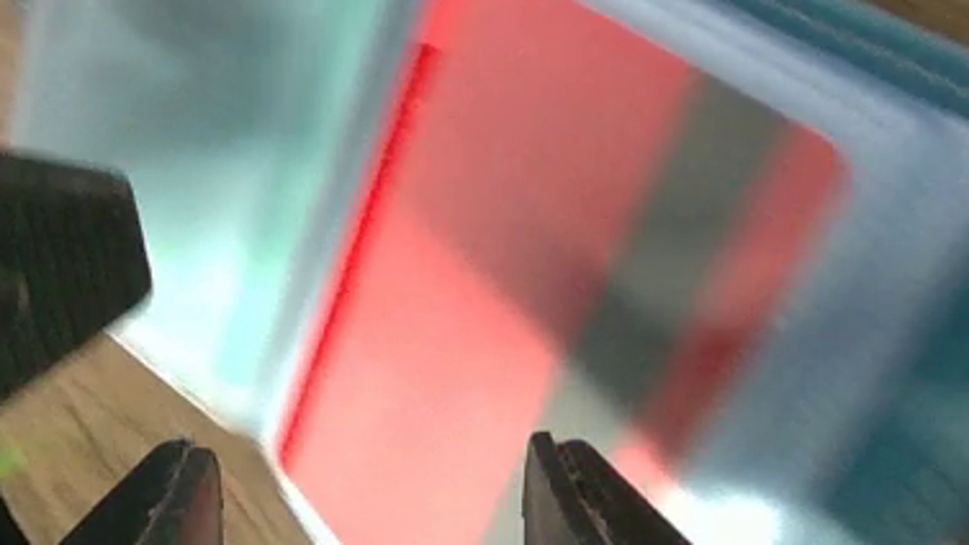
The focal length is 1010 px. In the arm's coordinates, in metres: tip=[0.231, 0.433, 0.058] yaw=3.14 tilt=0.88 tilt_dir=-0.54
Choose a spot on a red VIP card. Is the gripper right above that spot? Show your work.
Red VIP card: at (592, 222)
Spot straight below the gripper: (549, 433)
Gap right in the picture ≈ 0.006 m
Gap up in the picture ≈ 0.025 m
Picture right, in the arm's axes = (cos(yaw), sin(yaw)) = (cos(3.14), sin(3.14)) = (-1.000, 0.002)
Picture up, in the arm's axes = (-sin(yaw), cos(yaw)) = (-0.002, -1.000)
Move = gap right × picture right + gap up × picture up = 0.006 × (-1.000, 0.002) + 0.025 × (-0.002, -1.000) = (-0.006, -0.025) m
New position = tip + move = (0.231, 0.433) + (-0.006, -0.025) = (0.225, 0.408) m
Length of the move = √((-0.006)² + (-0.025)²) = 0.026 m
Lined up (within 0.02 m)? 0.026 ≥ 0.02, so no
